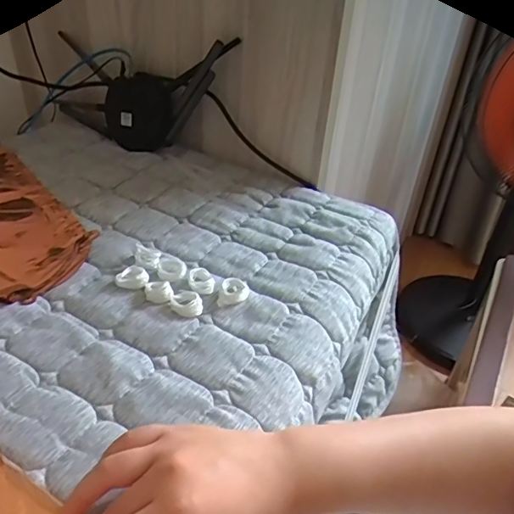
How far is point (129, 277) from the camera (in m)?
0.496
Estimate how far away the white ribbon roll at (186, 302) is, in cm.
48.1
